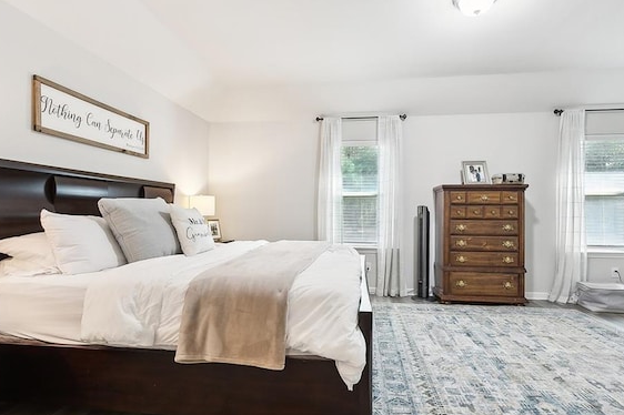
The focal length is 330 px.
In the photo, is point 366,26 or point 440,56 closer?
point 366,26

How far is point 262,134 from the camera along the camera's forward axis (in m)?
4.53

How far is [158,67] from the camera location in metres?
3.07

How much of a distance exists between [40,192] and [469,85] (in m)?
4.08

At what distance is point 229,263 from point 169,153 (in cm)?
224

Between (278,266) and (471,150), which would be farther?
(471,150)

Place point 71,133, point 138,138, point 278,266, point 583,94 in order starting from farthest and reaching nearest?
point 583,94, point 138,138, point 71,133, point 278,266

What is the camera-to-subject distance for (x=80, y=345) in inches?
63.0

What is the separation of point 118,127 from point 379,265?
3.17 m

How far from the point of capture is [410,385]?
1.92m

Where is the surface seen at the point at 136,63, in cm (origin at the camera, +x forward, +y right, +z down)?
(288, -151, -123)

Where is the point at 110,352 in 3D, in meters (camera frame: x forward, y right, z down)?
(1.58, -0.96, 0.70)

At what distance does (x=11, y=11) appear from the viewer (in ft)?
6.51

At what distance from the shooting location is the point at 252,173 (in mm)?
4555

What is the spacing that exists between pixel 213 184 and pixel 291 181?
1102 millimetres

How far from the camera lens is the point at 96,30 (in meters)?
2.41

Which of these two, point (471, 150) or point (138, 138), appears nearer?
point (138, 138)

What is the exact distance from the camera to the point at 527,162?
13.3 feet

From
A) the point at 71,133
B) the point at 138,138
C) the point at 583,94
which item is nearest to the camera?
the point at 71,133

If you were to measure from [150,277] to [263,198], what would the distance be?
2965 millimetres

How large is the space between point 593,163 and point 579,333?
229cm

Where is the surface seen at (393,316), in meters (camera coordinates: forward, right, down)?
(3.25, 0.82, 1.10)

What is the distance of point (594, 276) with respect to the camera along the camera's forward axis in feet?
12.7
